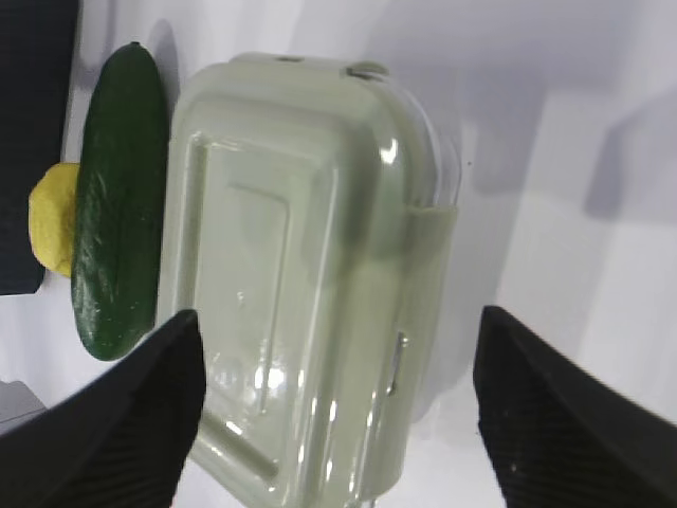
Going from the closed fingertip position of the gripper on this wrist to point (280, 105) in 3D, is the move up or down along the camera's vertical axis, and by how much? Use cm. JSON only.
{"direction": "up", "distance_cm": 6.1}

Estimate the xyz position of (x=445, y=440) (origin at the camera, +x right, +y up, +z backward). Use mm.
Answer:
(40, -78, -199)

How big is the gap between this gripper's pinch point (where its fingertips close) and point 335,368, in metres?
0.029

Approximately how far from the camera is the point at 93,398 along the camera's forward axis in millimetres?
81

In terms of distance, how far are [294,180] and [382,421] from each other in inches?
2.77

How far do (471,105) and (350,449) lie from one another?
4.54 inches

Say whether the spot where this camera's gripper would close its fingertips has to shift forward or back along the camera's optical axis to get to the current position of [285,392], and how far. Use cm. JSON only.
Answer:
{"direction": "forward", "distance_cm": 3.5}

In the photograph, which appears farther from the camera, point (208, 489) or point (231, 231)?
point (208, 489)

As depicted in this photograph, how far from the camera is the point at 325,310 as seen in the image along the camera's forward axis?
14.4 centimetres

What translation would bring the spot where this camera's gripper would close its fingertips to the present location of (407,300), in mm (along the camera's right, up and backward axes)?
(19, 8, -14)

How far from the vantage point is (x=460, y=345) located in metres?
0.188

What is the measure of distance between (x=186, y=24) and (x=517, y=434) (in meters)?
0.250

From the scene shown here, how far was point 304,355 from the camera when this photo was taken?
0.150 meters

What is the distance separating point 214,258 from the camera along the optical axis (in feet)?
0.570

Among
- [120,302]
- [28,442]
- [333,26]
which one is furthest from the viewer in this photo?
[120,302]

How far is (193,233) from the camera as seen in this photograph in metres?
0.179

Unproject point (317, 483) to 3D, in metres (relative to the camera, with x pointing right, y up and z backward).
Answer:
(-0.007, -0.073, -0.153)

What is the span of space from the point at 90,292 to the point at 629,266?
0.257 m

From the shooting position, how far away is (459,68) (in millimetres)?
176

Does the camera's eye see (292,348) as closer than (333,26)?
Yes

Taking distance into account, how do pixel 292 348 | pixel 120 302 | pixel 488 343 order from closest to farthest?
pixel 488 343 → pixel 292 348 → pixel 120 302

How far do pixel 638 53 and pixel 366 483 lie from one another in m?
0.142

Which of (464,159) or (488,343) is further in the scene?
(464,159)

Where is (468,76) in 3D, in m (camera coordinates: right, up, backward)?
(0.043, 0.053, -0.175)

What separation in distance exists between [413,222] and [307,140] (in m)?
0.035

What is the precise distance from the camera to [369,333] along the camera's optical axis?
0.453 ft

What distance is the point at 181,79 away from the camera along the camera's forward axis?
275 mm
